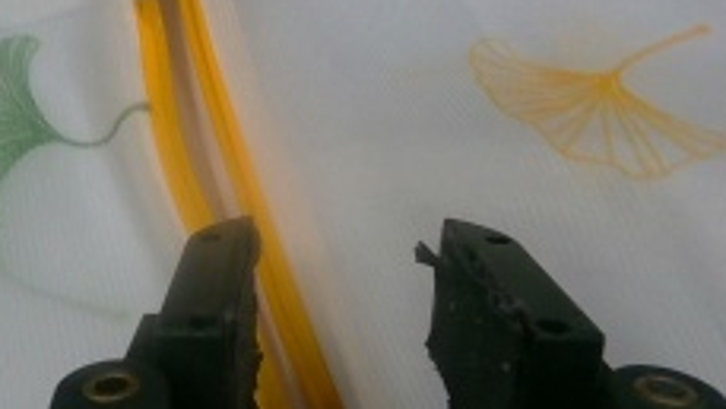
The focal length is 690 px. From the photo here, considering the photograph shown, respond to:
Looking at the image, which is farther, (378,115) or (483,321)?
(378,115)

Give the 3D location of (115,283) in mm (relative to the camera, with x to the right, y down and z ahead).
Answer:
(-49, 16, 132)

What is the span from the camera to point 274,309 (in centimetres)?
13.3

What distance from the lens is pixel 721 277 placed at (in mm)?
147

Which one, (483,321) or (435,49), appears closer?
(483,321)

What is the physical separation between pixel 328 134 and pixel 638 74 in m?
0.075

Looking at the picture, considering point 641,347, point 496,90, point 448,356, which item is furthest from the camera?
point 496,90

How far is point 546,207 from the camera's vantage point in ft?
0.496

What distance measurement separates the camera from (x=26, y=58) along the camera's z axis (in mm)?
160

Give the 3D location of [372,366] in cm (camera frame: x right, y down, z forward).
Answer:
(0.2, 3.0, 12.9)

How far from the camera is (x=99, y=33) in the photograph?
165 millimetres

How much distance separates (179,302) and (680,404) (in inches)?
2.07

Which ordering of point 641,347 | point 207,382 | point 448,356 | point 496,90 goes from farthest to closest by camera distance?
point 496,90, point 641,347, point 448,356, point 207,382

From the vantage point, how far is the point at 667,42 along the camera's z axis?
0.179m

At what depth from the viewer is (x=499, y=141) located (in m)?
0.159

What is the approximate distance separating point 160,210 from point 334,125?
0.044m

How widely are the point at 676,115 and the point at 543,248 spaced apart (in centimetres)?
4.9

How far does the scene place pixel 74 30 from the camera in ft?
0.542

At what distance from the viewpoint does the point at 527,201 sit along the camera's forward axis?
0.496 ft

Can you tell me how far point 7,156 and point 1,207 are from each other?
0.013 metres

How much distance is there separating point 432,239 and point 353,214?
0.68 inches

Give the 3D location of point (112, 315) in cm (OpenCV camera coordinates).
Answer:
(-4.9, 2.2, 12.9)

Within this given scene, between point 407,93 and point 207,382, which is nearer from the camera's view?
point 207,382
